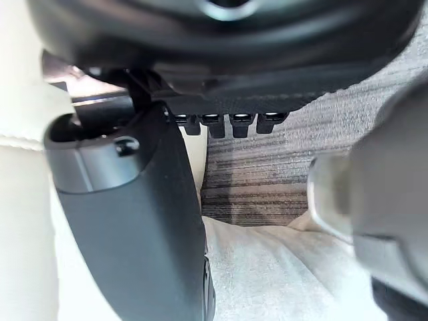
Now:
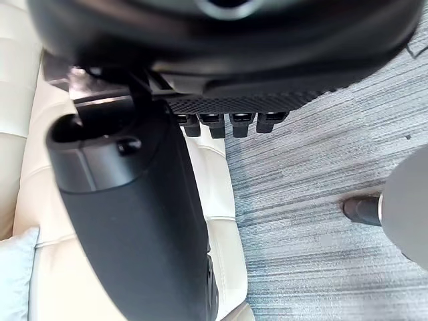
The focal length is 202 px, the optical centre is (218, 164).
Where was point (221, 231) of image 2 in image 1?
hidden
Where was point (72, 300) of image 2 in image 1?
out of view
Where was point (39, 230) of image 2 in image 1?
out of view
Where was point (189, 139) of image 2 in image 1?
hidden
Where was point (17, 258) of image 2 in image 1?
out of view
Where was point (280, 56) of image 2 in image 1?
on the gripper
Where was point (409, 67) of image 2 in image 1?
out of view
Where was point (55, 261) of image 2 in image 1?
out of view
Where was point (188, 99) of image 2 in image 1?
on the gripper
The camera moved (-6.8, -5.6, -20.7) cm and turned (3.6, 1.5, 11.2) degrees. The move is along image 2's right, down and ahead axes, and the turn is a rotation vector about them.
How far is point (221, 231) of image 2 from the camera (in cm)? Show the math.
In image 1: hidden, so can't triangulate
Depth by eye ~ 48.0 cm
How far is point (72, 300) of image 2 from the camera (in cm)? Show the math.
In image 1: out of view, so can't triangulate
Depth by eye ~ 34.9 cm
